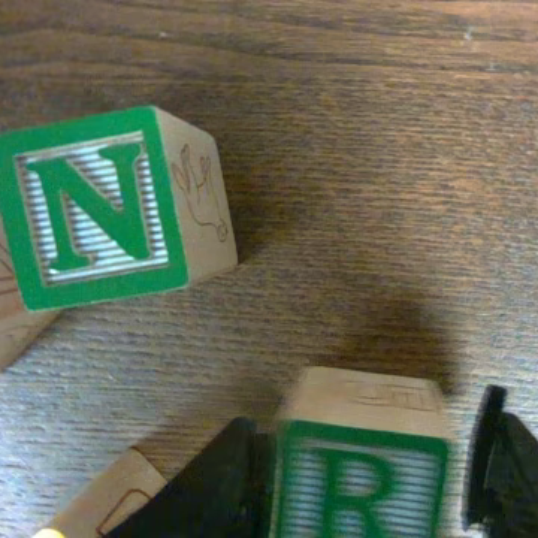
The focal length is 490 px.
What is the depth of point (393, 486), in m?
0.08
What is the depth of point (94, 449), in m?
0.12
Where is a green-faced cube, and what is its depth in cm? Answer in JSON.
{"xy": [109, 180], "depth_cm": 7.9}
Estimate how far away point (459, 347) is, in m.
0.11
